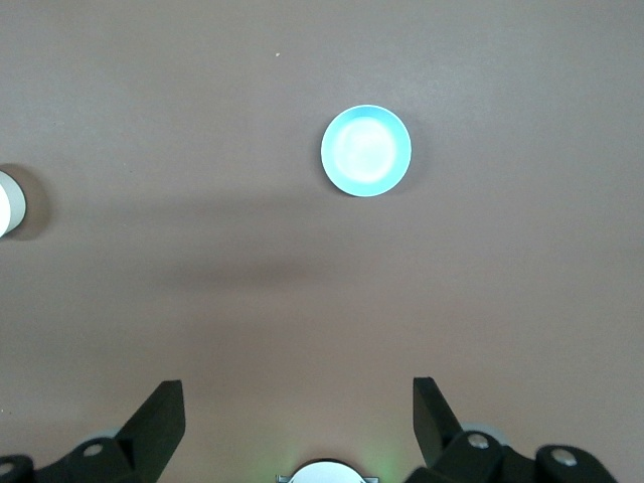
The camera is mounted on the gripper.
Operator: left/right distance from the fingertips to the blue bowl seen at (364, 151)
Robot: From here, 7.2 centimetres right.
